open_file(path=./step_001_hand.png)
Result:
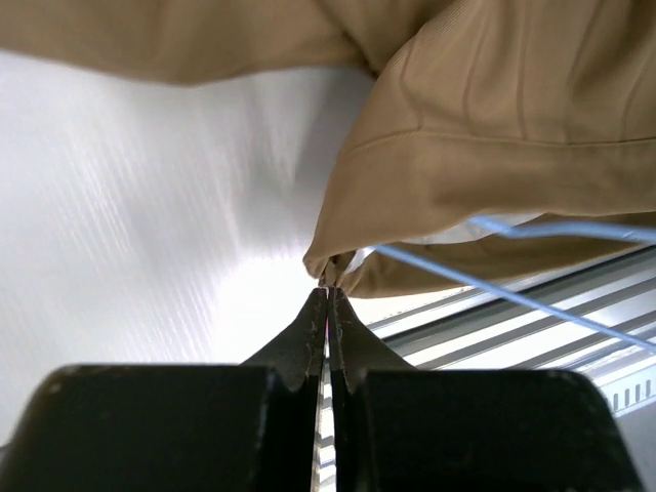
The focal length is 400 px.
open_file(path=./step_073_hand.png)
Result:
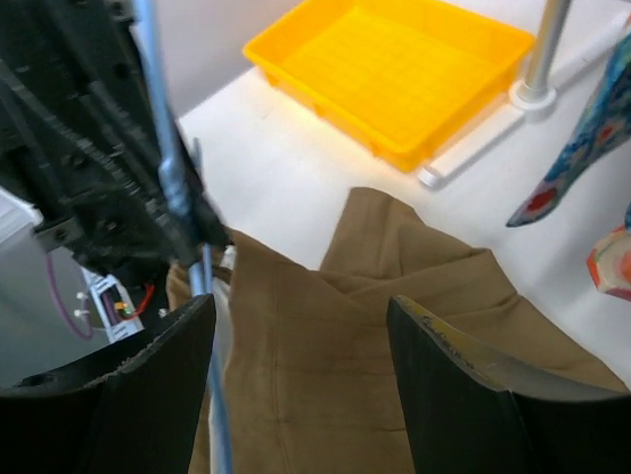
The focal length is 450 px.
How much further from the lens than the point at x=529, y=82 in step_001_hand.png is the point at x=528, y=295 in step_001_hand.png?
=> 7.3 centimeters
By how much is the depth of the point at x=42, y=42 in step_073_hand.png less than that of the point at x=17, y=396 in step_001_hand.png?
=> 4.7 centimeters
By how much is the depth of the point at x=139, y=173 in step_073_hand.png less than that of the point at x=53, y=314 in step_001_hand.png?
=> 5.7 centimeters
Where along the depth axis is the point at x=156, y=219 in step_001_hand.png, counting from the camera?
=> 20.4 centimeters
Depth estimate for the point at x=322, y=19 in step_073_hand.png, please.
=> 78.2 centimeters
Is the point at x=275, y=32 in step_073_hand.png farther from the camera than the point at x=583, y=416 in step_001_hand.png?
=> Yes
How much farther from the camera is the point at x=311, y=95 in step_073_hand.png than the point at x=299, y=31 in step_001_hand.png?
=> 46.6 centimeters
